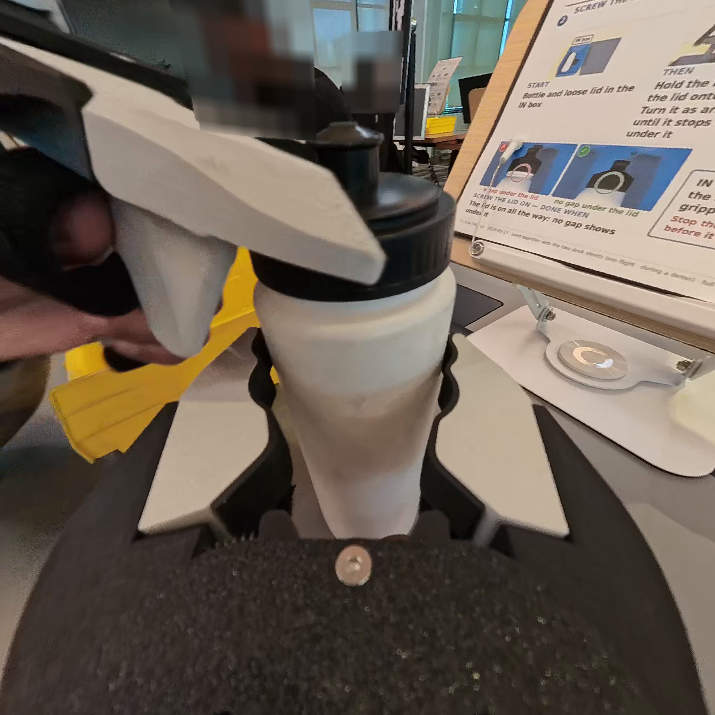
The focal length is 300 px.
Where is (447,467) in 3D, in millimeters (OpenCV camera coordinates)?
(21, 25, 69)

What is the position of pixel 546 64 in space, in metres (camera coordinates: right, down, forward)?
(0.148, -0.230, 0.235)

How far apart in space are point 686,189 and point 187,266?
0.895 feet

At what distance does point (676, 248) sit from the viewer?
18.1 cm

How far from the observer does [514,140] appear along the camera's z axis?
250 mm

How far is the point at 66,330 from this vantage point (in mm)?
117

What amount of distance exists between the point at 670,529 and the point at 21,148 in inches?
13.80

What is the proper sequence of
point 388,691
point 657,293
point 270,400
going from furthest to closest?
1. point 657,293
2. point 270,400
3. point 388,691

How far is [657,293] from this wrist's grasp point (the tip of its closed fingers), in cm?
19.4

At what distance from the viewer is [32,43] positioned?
0.07 m

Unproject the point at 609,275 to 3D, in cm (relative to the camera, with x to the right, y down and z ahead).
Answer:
(17.0, -5.5, 20.2)

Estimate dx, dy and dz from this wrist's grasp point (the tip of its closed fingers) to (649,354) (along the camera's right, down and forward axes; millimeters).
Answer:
(318, 7, 183)

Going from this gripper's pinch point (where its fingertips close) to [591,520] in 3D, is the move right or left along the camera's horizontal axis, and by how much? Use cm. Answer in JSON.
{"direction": "right", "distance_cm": 4.7}

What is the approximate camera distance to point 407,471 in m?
0.14

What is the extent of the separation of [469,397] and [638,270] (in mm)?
190

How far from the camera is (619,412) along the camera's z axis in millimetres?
272

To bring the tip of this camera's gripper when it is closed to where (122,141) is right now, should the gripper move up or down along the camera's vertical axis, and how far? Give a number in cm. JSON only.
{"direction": "up", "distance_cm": 2.7}

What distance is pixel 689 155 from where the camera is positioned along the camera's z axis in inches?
7.07

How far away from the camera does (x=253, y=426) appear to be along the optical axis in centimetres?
7.9

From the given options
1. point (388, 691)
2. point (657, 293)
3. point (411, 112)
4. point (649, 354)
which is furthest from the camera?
point (411, 112)

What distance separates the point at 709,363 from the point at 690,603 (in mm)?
187

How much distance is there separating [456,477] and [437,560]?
0.81 inches

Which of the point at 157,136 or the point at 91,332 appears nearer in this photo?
the point at 157,136

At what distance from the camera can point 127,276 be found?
0.08 meters

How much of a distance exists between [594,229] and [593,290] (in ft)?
0.16

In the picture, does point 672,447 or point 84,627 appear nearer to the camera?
point 84,627

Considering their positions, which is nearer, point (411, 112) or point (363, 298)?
point (363, 298)
